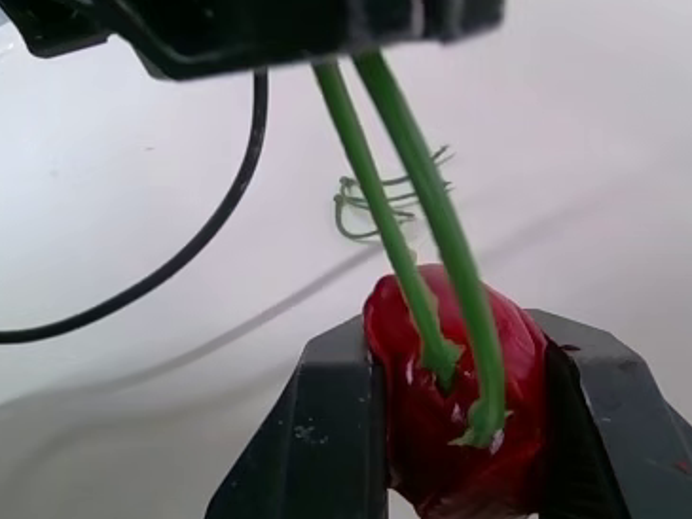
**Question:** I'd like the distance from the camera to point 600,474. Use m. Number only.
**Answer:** 0.062

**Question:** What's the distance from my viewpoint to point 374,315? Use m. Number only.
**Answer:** 0.078

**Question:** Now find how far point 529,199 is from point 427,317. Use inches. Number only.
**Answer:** 8.9

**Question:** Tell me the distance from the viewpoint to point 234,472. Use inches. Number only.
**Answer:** 2.6

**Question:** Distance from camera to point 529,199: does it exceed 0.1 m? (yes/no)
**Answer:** yes

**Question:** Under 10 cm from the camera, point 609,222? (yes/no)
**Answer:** no

